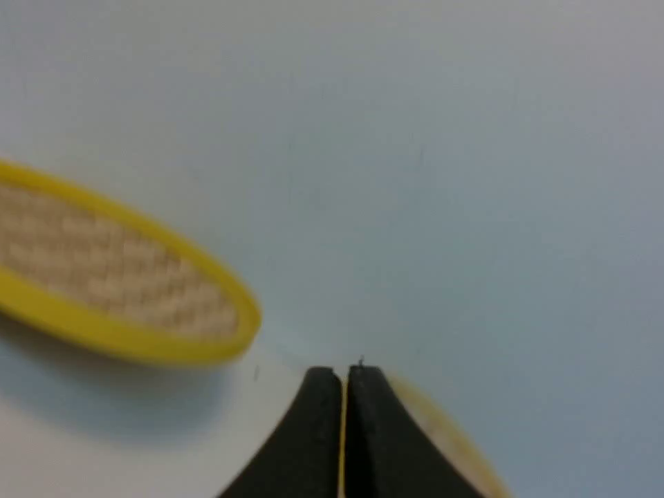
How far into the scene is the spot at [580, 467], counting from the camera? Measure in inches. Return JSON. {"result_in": 28.9}
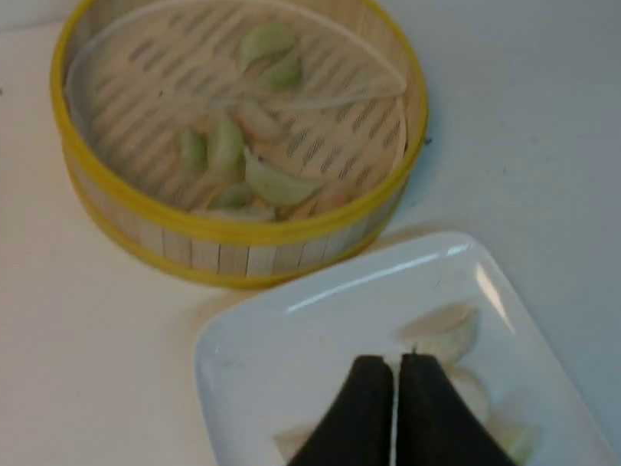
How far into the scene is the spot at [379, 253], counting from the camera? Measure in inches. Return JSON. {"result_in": 19.4}
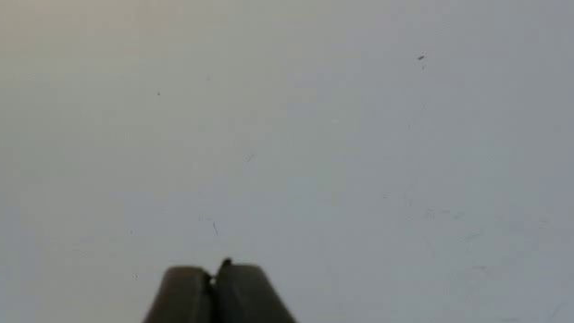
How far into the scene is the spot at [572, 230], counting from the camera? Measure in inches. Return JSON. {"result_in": 25.3}
